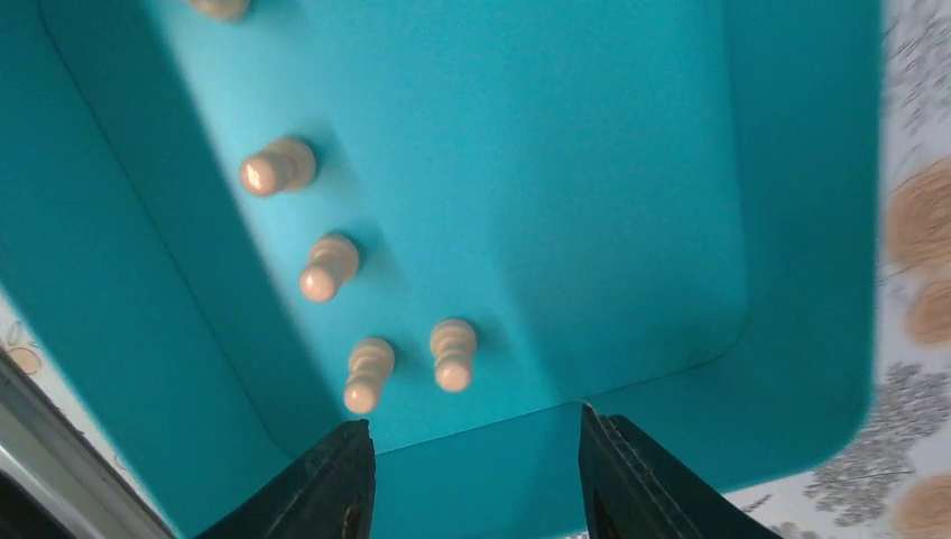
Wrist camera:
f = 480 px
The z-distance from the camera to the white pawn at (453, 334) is 16.5 cm.
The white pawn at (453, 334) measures 1.4 cm across.
